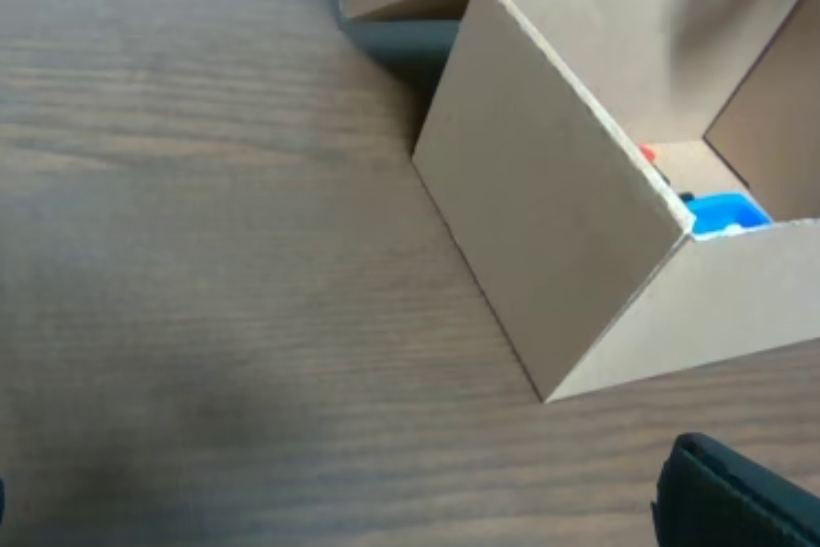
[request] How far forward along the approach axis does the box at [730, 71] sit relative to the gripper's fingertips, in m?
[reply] About 0.298 metres
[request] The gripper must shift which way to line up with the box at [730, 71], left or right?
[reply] Right
